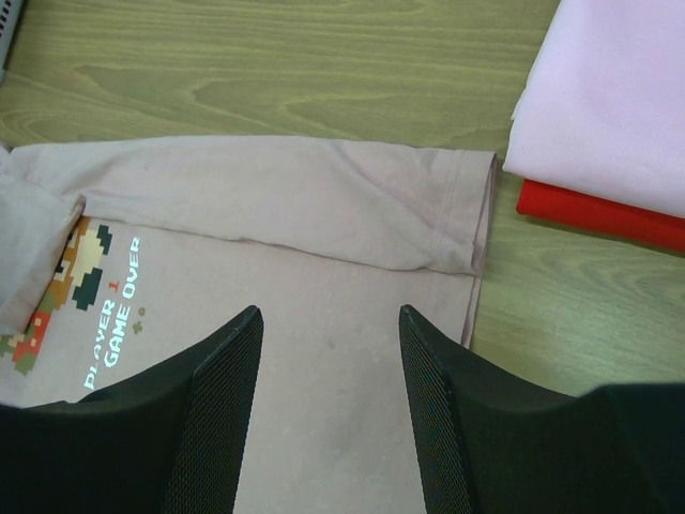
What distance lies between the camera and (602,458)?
37 millimetres

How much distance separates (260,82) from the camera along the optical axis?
36.0 centimetres

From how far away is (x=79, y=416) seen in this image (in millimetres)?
49

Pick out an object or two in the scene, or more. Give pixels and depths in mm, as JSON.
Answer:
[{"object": "folded pale pink t-shirt", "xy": [621, 96], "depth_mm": 203}]

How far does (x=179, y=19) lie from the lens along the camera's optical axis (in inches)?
16.38

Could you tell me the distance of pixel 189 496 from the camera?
0.082 m

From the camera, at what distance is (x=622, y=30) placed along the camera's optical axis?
0.208m

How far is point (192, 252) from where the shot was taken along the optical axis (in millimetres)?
351

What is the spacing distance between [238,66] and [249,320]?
317 mm

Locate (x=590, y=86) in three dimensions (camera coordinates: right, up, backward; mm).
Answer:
(124, 87, -210)

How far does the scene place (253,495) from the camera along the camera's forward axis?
29.0cm

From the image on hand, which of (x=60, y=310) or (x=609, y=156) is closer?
(x=609, y=156)

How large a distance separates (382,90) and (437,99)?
0.141ft

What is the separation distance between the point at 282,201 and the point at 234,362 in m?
0.220

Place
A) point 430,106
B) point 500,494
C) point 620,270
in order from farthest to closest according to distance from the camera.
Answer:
point 430,106 → point 620,270 → point 500,494

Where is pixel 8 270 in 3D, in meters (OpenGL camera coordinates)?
(-0.361, -0.012, -0.445)

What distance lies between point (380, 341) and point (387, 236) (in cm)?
6.9

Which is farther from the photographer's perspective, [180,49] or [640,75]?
[180,49]
